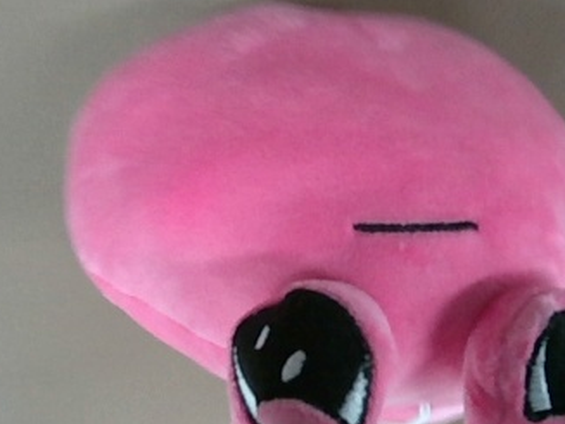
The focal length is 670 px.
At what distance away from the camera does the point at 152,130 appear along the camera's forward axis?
23.0 centimetres

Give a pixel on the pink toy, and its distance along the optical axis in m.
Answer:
[327,177], 0.198 m

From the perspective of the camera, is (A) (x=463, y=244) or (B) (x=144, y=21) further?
(B) (x=144, y=21)

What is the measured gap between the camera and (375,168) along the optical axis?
0.197 metres

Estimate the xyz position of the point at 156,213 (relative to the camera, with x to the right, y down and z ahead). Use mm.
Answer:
(-39, 1, 215)

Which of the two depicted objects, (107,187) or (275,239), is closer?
(275,239)

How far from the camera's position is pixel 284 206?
0.195 m

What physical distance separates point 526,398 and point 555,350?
0.014 m

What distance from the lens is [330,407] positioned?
13.9 cm

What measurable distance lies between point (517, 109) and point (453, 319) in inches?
3.55

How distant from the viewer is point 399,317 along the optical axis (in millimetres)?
177

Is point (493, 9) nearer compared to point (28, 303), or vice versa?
point (493, 9)

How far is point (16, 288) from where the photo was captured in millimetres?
388

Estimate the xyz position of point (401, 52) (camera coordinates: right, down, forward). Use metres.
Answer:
(0.044, -0.058, 0.241)

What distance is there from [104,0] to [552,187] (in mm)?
203

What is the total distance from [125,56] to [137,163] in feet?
0.335

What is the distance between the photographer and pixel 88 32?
1.005ft

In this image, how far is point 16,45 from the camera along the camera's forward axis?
12.34 inches
